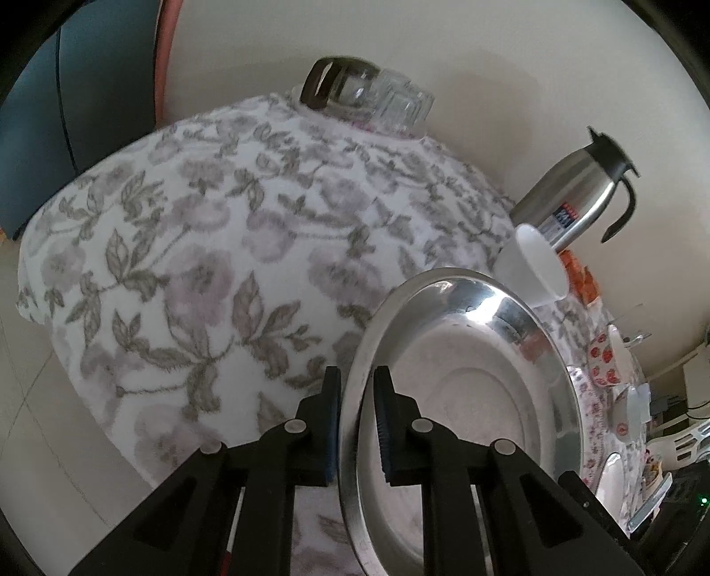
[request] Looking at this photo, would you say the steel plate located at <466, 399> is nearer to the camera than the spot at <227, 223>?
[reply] yes
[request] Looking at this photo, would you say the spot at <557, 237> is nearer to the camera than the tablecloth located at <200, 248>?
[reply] no
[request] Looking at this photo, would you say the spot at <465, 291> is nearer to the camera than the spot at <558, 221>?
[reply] yes
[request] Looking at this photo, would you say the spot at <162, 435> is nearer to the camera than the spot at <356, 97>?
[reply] yes
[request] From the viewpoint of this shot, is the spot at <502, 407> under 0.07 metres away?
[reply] no
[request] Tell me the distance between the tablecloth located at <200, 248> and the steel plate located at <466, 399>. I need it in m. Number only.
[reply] 0.242
